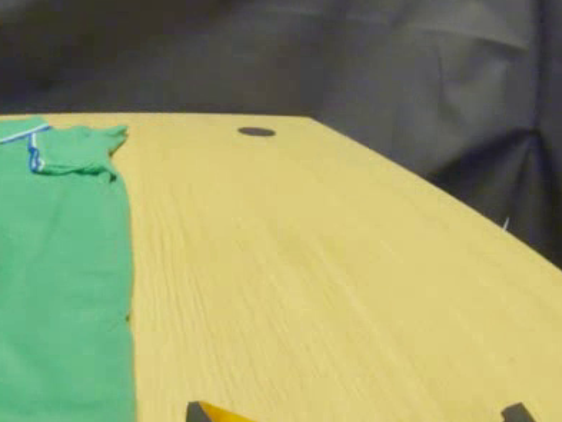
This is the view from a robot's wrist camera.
point (462, 133) depth estimate: 747 millimeters
distant one of point (226, 338), point (59, 86): Point (59, 86)
range to point (236, 295): 256 millimeters
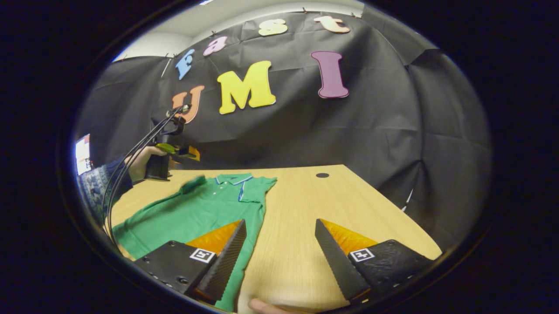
point (237, 121) depth estimate: 706 millimeters
distant one of point (248, 64), point (271, 235): Point (248, 64)
range to point (210, 220): 293 millimeters
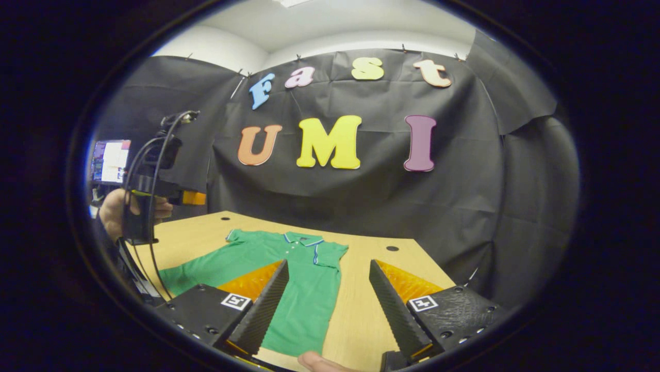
point (449, 157) depth estimate: 617 millimeters
distant one of point (308, 311), point (389, 130): Point (389, 130)
range to point (378, 214): 783 millimeters
